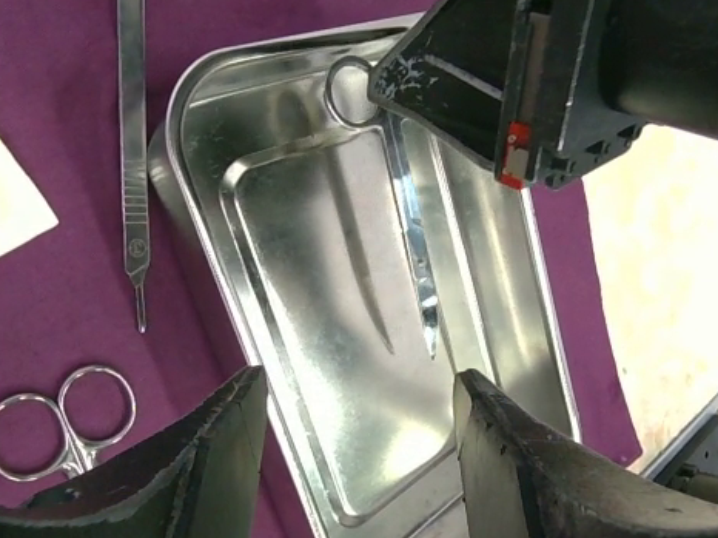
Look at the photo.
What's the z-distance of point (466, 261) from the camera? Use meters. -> Around 0.319 meters.
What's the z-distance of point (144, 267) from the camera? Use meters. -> Around 0.216 meters.
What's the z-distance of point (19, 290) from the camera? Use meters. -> Around 0.192 meters.
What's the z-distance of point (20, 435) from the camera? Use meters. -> Around 0.191 meters.
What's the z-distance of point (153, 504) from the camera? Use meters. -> Around 0.070 meters.
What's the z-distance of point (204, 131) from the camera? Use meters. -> Around 0.231 meters.
